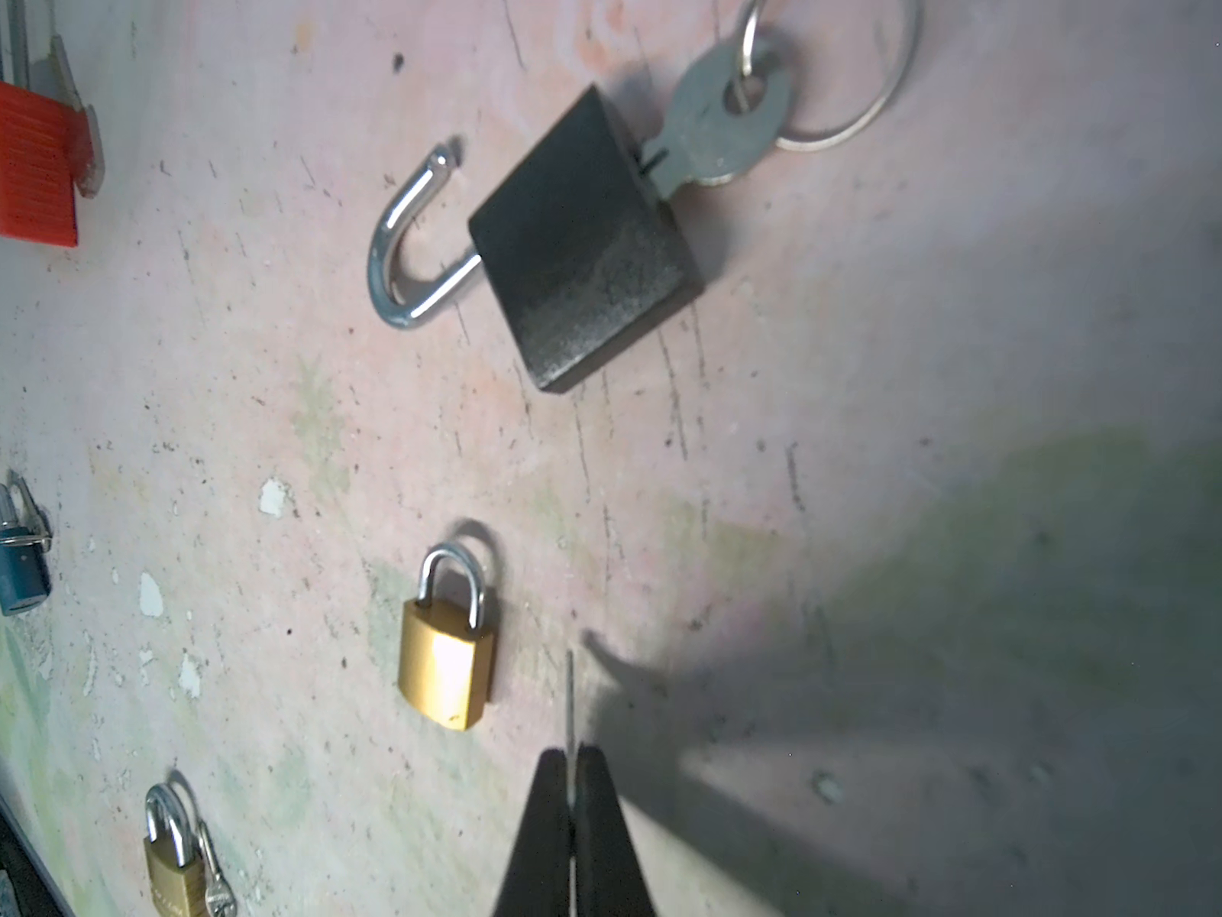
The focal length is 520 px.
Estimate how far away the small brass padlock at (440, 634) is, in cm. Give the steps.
Real span ≈ 2.0 cm
Opposite edges: (401, 632), (494, 639)
Span in pixels = √((494 − 401)² + (639 − 632)²) = 93 px
Depth = focal length × real span / span in pixels = 520 × 2.0 / 93 = 11.2 cm
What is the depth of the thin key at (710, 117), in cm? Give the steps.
Real span ≈ 1.6 cm
Opposite edges: (680, 80), (751, 166)
Span in pixels = √((751 − 680)² + (166 − 80)²) = 112 px
Depth = focal length × real span / span in pixels = 520 × 1.6 / 112 = 7.4 cm
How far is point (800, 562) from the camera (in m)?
0.076
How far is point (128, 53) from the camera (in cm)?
15.6
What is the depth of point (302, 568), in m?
0.143
